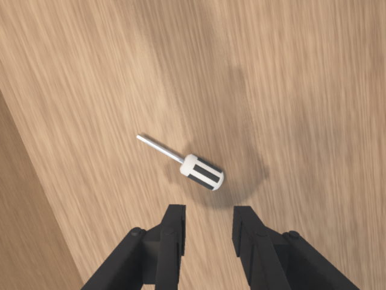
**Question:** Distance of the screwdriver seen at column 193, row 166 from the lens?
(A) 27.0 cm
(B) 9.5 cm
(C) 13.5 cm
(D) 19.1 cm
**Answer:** (D)

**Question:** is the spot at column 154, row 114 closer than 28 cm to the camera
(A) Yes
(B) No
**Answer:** (A)

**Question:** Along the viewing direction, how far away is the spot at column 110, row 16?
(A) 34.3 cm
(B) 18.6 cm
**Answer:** (B)

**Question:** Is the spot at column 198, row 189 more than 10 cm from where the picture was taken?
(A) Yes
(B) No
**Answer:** (A)

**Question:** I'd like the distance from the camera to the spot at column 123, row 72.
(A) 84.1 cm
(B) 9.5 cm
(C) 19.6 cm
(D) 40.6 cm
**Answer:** (C)

